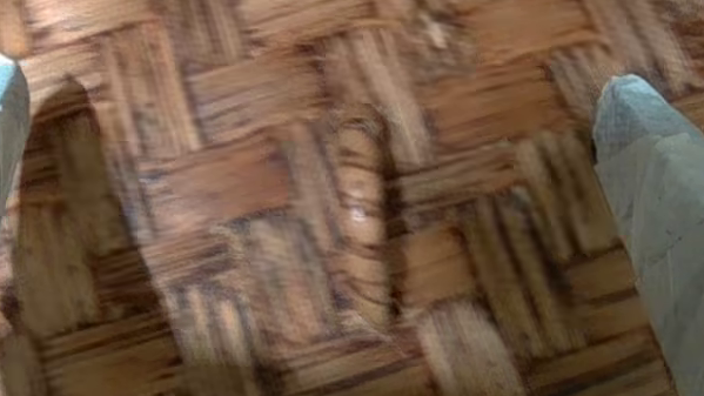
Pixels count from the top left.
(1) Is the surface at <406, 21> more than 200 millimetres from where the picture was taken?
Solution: Nope.
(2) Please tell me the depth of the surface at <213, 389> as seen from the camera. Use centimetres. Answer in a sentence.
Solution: The surface at <213, 389> is at a depth of 12.9 centimetres.
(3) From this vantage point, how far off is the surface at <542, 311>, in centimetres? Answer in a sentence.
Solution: In camera coordinates, the surface at <542, 311> has a depth of 13.7 centimetres.
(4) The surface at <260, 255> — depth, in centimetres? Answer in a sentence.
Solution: The distance from the camera to the surface at <260, 255> is 13.3 centimetres.
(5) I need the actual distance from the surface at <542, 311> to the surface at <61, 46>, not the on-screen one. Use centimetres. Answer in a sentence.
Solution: The surface at <542, 311> and the surface at <61, 46> are 9.9 centimetres apart.
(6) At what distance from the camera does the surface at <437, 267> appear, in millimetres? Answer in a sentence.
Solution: The surface at <437, 267> has a depth from the camera of 136 millimetres.
